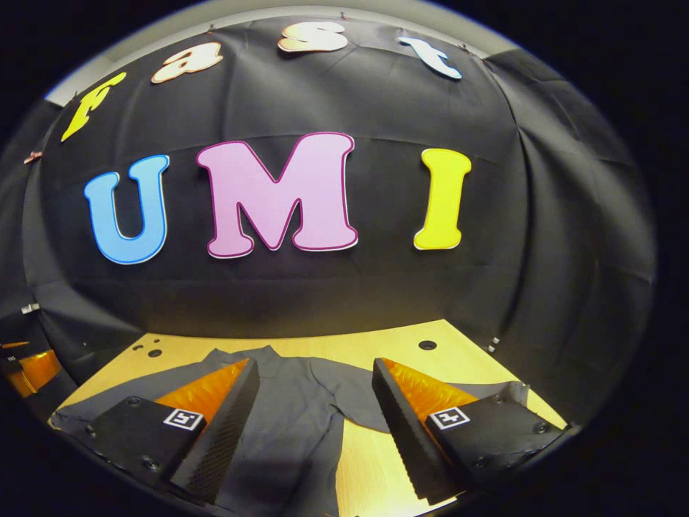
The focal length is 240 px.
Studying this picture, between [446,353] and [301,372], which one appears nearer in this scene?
[301,372]

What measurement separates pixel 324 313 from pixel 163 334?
58.5cm

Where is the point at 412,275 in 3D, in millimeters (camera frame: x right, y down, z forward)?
(194, 53, 634)

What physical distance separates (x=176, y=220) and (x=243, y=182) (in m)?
0.20

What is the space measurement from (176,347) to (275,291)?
0.41m

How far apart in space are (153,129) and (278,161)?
0.37 m

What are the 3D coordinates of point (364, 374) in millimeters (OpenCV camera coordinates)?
(56, 313, 487)

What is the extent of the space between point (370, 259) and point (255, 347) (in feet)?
1.45

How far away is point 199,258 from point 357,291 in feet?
1.39

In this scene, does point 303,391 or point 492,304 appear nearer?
point 303,391

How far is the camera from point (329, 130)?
1.466 feet

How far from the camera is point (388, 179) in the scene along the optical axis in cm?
51.7

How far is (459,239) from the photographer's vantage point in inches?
24.64

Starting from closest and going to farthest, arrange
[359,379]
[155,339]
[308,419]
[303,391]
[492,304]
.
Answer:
[308,419] < [303,391] < [359,379] < [155,339] < [492,304]

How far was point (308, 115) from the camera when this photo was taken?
424 millimetres

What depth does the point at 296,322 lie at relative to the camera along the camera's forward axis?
24.69 inches

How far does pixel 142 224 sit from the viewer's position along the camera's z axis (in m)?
0.40

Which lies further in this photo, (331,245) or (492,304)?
(492,304)

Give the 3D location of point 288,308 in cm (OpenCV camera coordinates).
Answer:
(-15.1, 15.5, 59.8)

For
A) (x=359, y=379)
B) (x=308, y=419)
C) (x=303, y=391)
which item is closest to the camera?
(x=308, y=419)

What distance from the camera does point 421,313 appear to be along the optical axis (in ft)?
2.31

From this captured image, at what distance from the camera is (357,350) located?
606 mm

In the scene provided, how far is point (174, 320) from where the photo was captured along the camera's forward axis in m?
0.56
